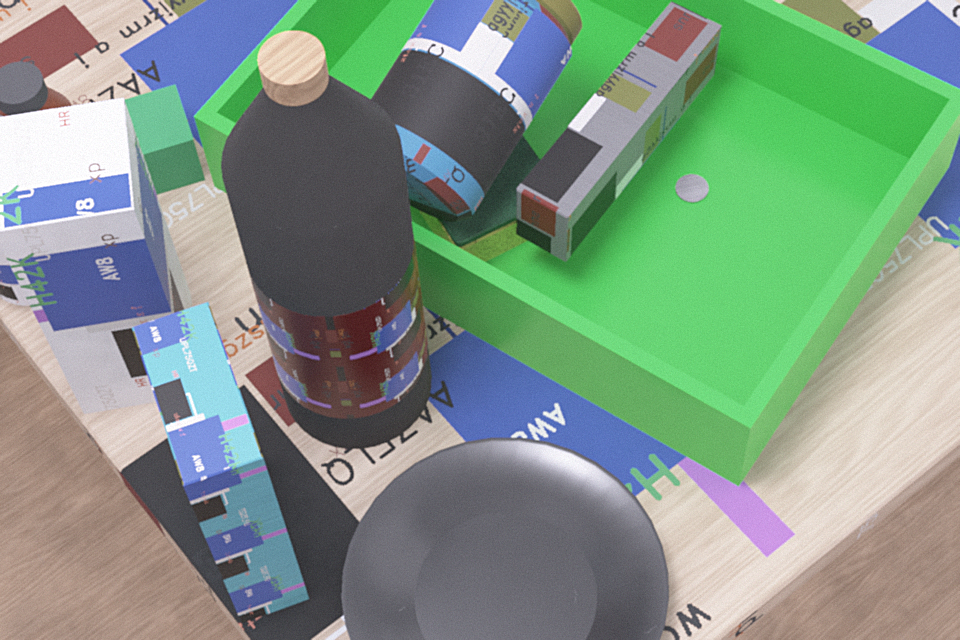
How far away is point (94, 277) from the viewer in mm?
963

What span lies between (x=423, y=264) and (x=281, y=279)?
0.561 ft

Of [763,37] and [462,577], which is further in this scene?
[763,37]

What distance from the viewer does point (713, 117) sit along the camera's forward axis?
1.172m

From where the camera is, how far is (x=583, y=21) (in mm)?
1214

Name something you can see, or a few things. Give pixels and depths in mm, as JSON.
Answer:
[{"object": "cube", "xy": [165, 139], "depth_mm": 1129}]

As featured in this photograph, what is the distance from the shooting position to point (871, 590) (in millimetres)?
1999

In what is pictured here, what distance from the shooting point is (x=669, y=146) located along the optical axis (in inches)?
45.77

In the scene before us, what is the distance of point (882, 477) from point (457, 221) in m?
0.288

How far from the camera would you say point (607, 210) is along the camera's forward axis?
114.1cm

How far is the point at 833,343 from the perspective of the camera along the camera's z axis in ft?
3.583

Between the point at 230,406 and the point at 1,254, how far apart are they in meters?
0.260

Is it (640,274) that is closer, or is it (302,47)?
(302,47)

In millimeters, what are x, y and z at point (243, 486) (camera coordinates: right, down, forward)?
(-113, 80, 883)

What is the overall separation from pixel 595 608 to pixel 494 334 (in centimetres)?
17.6

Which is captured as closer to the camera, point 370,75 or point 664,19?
point 664,19

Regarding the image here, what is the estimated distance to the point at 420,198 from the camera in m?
1.070

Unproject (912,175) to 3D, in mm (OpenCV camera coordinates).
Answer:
(248, -83, 1059)
